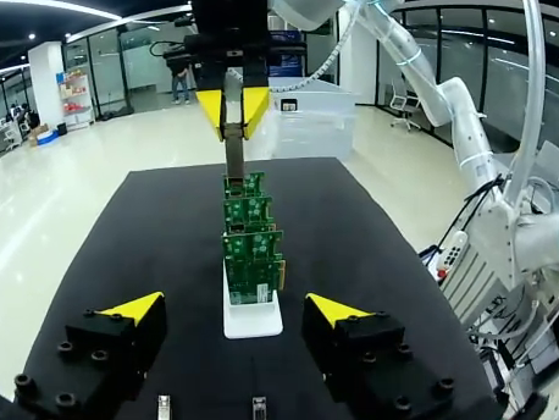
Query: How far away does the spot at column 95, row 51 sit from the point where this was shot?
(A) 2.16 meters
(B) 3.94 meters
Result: (B) 3.94 meters
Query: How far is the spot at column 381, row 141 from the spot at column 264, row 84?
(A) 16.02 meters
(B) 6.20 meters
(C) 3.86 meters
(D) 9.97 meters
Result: (C) 3.86 meters
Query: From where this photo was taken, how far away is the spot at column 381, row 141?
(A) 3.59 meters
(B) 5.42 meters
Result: (A) 3.59 meters
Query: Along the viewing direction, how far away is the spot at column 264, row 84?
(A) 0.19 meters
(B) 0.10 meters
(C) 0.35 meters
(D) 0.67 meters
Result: (A) 0.19 meters
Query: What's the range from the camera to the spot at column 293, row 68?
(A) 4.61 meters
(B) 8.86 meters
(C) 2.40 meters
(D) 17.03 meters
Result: (A) 4.61 meters
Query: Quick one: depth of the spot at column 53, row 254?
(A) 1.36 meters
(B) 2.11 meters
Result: (A) 1.36 meters
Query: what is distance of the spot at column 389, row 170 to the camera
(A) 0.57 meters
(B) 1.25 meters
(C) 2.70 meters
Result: (C) 2.70 meters
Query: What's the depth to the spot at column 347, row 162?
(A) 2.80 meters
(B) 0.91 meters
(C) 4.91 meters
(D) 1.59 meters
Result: (A) 2.80 meters
